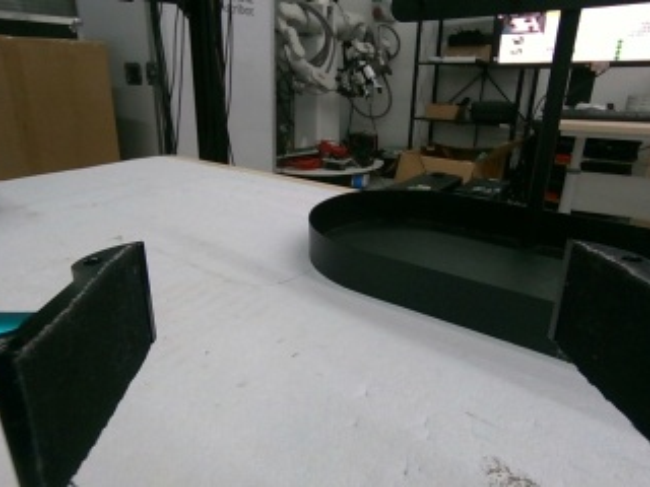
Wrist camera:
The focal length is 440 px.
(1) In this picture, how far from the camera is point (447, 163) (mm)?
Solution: Estimated at 2464 millimeters.
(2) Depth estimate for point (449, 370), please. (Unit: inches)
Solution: Close to 8.4 inches.
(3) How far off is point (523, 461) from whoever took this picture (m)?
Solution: 0.165 meters, roughly.
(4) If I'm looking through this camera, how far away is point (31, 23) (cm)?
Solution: About 186.2 centimeters from the camera.
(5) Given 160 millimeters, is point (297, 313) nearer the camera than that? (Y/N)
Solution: N.
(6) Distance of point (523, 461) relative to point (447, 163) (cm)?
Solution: Roughly 243.2 centimeters.
